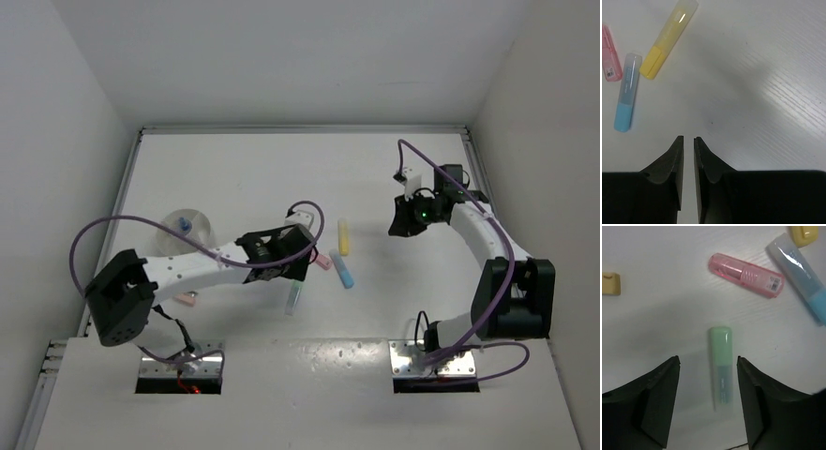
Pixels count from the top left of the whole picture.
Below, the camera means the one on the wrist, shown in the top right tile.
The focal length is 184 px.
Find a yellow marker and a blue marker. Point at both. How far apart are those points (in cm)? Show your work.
Yellow marker: at (667, 39), depth ≈ 23.5 cm
Blue marker: at (627, 91), depth ≈ 26.7 cm
Offset in the image plane ≈ 8.8 cm
Depth offset = 26.7 − 23.5 = 3.2 cm
Total distance = √(offset in the image plane² + depth offset²) = √(8.8² + 3.2²) = 9.4 cm
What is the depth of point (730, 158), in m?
0.247
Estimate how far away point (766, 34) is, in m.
0.207
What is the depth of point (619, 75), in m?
0.273
